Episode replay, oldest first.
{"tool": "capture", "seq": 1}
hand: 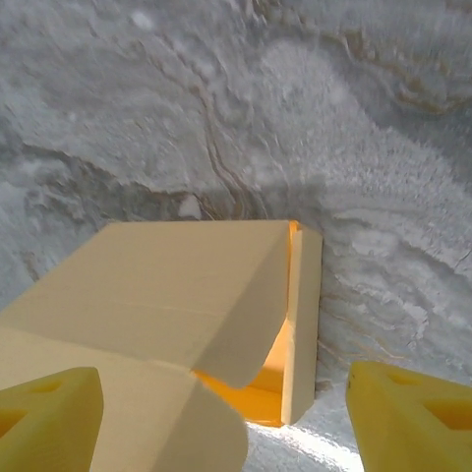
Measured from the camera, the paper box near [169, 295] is 18 cm away.
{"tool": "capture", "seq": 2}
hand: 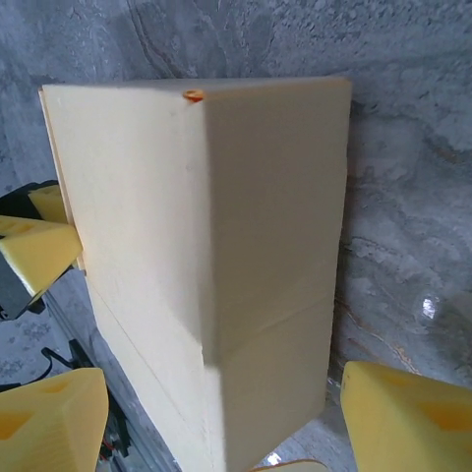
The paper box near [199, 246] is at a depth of 8 cm.
